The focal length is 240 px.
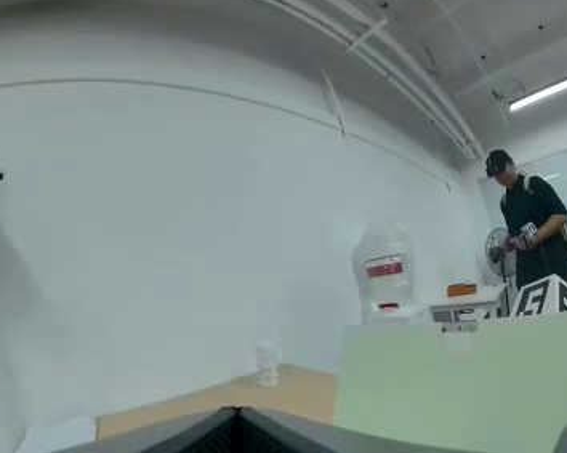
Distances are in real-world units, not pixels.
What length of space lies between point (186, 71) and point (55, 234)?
40.71 inches

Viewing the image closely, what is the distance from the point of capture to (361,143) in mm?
1903

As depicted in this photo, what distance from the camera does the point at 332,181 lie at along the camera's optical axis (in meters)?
1.499

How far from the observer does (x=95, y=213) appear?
2.224 ft

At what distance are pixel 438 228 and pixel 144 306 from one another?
274.4cm

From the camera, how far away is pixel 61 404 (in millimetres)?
394

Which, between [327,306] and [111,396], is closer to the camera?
[111,396]

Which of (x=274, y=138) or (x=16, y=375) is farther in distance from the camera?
(x=274, y=138)

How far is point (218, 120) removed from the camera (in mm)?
1142

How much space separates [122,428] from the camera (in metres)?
0.390

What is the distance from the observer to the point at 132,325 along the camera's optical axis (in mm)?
623

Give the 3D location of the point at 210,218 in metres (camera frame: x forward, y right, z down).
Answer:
(0.932, -0.281, -0.038)

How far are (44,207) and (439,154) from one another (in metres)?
4.229

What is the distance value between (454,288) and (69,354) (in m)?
2.525

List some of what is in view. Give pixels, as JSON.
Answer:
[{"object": "raised cover", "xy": [471, 396]}]

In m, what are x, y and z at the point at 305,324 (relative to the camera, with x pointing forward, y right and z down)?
(1.043, 0.109, 0.435)

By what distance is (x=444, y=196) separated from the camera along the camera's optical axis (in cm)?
293.8

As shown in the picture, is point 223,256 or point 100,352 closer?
point 100,352
